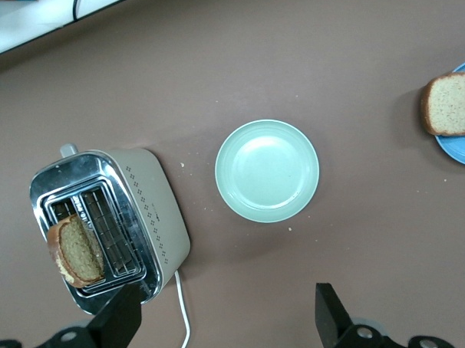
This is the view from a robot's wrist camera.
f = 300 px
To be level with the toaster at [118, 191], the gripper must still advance 10.7 inches.
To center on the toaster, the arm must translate left.
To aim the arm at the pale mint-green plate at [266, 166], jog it 1.8 inches to the right and 1.8 inches up.
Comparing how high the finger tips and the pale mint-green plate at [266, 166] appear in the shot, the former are lower.
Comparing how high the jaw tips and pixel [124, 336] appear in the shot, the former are higher.
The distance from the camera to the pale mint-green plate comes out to 23.2 inches.
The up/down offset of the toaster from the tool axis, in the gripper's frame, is 0.7 inches up.
